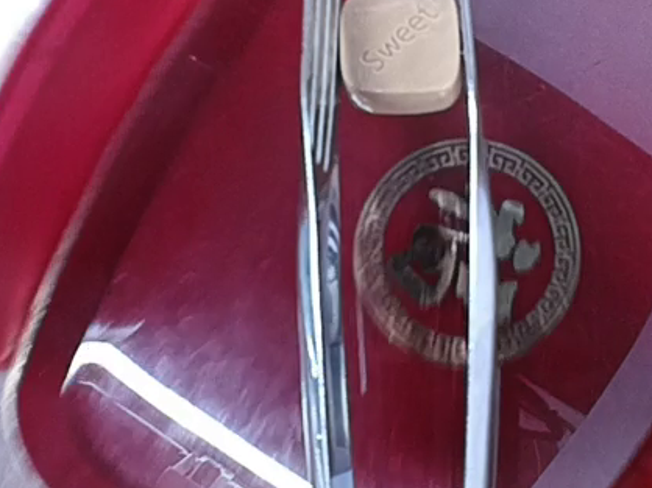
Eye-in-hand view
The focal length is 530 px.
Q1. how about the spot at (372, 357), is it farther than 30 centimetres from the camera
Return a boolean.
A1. False

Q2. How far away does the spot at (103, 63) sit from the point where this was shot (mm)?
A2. 103 millimetres.

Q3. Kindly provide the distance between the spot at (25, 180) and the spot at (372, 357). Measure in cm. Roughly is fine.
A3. 9 centimetres.

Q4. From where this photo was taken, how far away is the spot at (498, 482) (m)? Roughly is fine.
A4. 0.12 metres.

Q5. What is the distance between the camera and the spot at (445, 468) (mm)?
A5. 125 millimetres.

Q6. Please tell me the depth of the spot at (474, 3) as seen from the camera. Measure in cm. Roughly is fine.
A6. 13 centimetres.

